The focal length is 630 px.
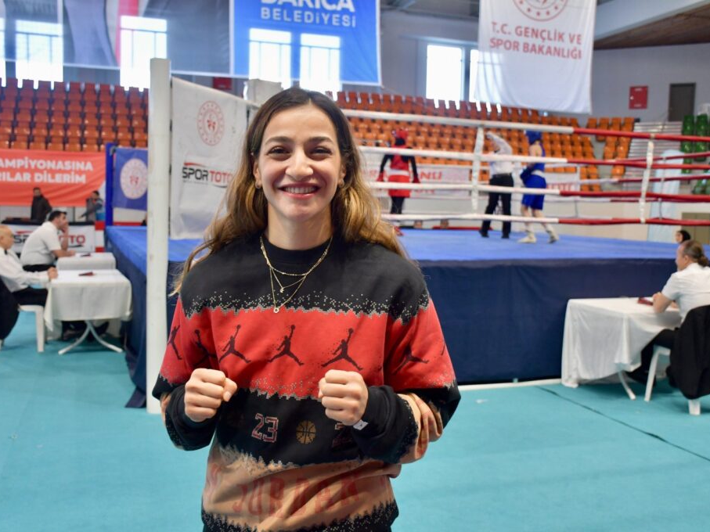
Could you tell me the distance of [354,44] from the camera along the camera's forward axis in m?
9.15

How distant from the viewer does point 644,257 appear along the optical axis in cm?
482

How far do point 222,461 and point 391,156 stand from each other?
5.95 meters

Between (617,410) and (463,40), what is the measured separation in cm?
1349

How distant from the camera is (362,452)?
981 millimetres

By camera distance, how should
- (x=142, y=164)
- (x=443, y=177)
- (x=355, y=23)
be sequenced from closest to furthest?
(x=142, y=164), (x=355, y=23), (x=443, y=177)

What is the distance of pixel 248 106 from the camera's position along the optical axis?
390 cm

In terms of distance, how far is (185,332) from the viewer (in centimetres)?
104

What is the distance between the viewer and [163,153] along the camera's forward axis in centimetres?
345

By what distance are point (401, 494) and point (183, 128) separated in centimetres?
223

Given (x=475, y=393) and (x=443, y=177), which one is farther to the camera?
(x=443, y=177)

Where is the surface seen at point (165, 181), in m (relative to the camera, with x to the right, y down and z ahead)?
(-1.04, -0.47, 3.48)

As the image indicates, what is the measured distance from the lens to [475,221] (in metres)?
12.6

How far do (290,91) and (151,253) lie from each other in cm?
264

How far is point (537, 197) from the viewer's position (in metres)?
5.96

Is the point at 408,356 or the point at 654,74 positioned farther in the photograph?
the point at 654,74

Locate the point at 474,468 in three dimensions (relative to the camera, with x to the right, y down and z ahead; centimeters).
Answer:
(56, 94, 296)

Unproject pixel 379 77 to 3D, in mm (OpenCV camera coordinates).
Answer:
(360, -2802, 9444)

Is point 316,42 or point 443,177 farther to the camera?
point 443,177

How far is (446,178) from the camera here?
36.5ft

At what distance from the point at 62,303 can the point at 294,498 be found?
14.1ft

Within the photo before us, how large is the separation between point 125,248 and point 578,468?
3.81 meters

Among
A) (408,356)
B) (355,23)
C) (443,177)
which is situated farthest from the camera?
(443,177)
